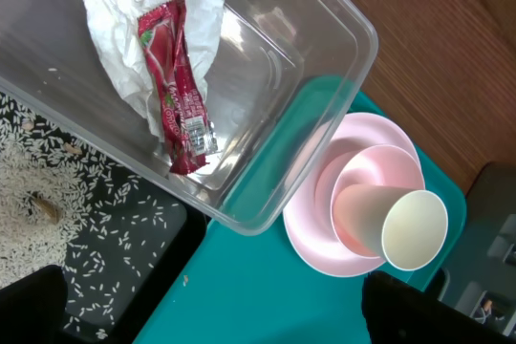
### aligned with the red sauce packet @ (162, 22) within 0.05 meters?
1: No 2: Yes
1

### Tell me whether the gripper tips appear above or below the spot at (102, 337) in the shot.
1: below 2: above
2

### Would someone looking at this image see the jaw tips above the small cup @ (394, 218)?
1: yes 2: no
2

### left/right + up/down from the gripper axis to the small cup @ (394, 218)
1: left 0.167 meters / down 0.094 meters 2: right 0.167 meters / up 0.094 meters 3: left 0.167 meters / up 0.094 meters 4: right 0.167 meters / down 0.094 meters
4

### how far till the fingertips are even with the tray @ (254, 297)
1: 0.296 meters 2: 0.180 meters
2

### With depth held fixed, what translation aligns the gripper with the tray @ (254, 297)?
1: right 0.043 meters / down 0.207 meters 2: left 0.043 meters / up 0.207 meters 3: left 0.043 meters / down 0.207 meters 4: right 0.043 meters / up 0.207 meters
1

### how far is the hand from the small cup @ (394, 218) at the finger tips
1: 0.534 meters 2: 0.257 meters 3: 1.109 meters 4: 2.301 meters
2

